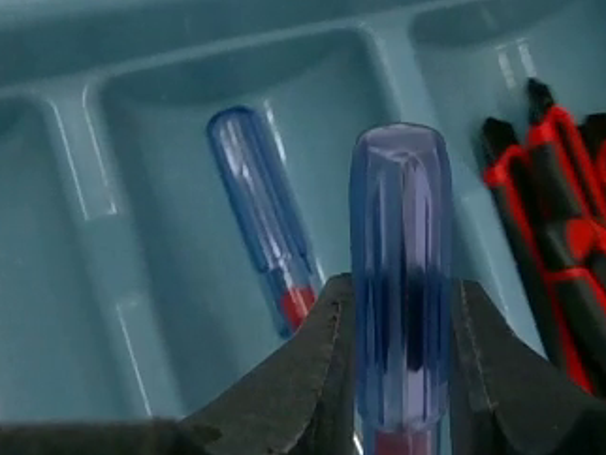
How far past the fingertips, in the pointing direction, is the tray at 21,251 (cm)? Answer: 7.8 cm
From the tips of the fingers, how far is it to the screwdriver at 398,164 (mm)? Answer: 31 mm
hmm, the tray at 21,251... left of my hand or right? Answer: left
